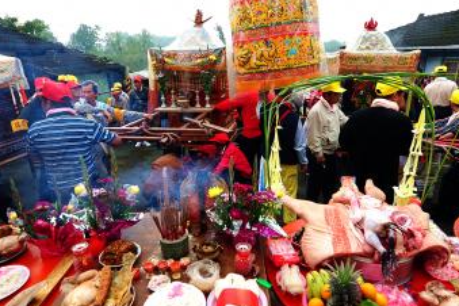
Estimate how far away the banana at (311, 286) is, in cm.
220.1
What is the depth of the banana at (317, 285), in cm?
215.8
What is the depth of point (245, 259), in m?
2.336
